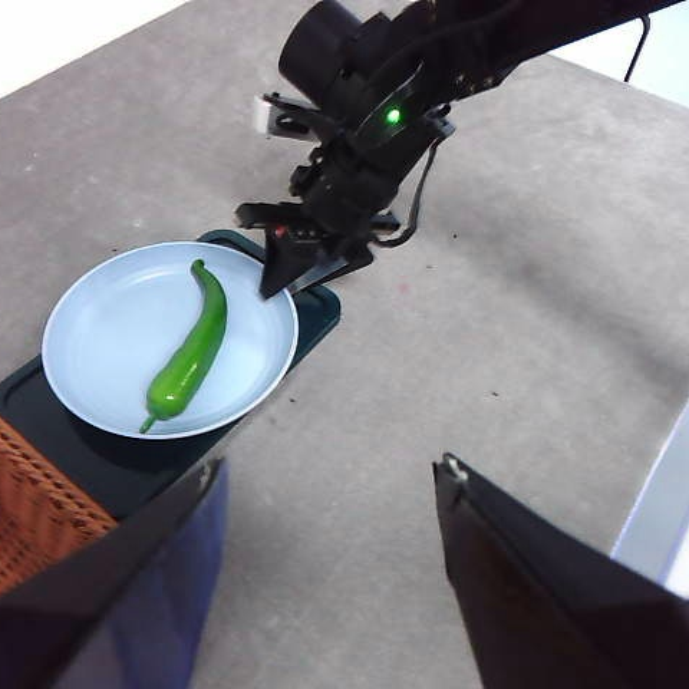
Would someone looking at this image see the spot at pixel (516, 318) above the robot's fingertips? Yes.
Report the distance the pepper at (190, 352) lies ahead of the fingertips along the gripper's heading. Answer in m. Roughly 0.37 meters.
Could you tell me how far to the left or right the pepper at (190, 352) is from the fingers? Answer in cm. Left 12 centimeters.
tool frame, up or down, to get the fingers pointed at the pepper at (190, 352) Down.
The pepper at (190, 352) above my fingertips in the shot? Yes.
